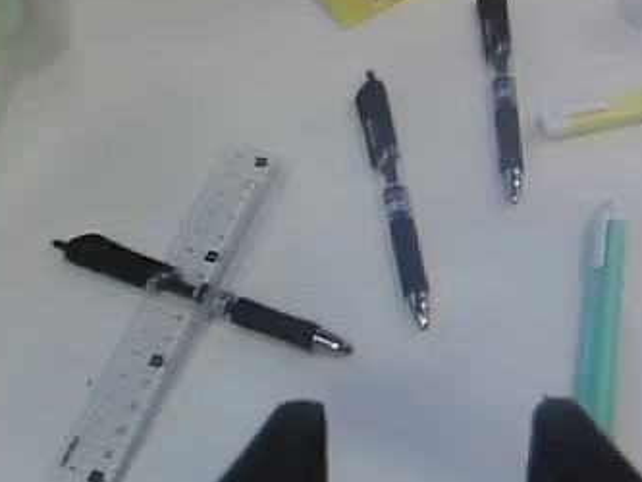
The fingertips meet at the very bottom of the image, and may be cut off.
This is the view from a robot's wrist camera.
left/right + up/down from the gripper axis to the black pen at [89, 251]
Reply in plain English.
Go 5.8 inches left and 3.6 inches down.

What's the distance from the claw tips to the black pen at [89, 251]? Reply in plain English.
The gap is 13.2 inches.

